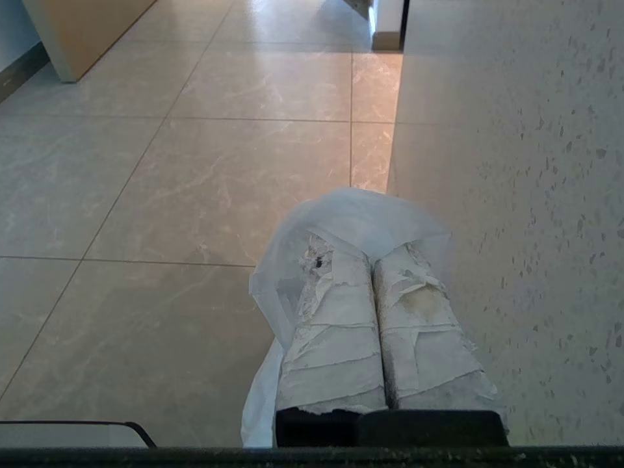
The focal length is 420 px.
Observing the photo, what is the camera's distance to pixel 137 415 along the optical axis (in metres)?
0.757

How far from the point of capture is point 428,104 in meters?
0.445

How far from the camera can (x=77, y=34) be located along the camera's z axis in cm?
161.7

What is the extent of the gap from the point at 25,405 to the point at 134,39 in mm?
1685

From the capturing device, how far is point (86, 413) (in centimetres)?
75.3

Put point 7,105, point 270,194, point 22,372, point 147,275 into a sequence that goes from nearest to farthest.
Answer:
point 22,372 < point 147,275 < point 270,194 < point 7,105

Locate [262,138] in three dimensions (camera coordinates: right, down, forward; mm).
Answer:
(-157, -307, 1360)

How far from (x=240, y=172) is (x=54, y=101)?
0.839 metres

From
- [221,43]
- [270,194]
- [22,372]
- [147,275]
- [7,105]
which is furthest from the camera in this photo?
[221,43]

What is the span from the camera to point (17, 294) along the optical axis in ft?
3.106

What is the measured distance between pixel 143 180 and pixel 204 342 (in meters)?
0.584

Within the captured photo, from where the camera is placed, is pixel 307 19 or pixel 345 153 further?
pixel 307 19

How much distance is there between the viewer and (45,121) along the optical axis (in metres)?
1.449

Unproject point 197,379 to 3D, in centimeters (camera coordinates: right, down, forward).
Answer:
(-21.6, 27.6, 80.3)

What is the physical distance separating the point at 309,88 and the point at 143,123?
601mm

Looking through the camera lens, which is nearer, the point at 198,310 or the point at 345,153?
the point at 198,310

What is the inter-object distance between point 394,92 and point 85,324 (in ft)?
4.079

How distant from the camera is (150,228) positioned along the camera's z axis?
108.3 cm

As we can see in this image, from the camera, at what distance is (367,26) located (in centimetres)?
200.3

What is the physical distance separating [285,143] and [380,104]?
0.406 metres

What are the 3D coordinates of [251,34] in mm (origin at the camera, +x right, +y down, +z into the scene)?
(-280, -923, 1956)

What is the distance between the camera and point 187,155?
1.303 meters

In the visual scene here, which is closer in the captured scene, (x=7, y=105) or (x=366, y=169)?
(x=366, y=169)
